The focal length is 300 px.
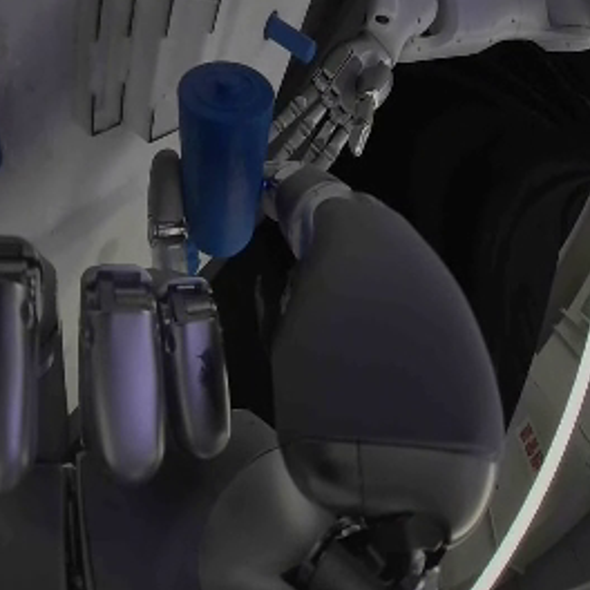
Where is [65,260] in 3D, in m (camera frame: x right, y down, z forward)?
(-0.135, -0.013, 0.144)

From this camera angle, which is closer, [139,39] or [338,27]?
[139,39]

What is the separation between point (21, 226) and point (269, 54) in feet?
0.794

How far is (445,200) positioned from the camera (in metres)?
0.797

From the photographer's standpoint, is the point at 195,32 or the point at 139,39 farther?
the point at 195,32

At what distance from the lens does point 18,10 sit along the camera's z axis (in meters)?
0.052

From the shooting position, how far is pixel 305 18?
11.09 inches

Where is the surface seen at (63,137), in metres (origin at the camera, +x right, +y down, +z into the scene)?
(-0.106, -0.057, 0.103)

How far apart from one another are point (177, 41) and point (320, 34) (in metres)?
0.322

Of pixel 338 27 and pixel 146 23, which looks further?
pixel 338 27

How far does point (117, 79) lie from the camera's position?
4.04 inches

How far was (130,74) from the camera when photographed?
0.351 feet

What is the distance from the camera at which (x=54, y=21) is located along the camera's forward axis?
6.8 cm

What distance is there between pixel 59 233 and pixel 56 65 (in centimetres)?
7.8

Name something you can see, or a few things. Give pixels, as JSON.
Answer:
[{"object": "short blue cylinder", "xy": [224, 157]}]

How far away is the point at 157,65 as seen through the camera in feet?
0.378

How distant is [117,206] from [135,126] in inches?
2.31

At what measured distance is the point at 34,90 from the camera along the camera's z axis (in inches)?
3.00
